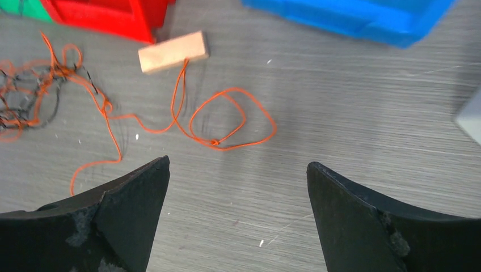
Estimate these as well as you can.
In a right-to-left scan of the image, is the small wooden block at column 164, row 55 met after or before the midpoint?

after

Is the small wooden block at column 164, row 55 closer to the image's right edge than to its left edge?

no

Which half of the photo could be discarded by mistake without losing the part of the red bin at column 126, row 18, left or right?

right

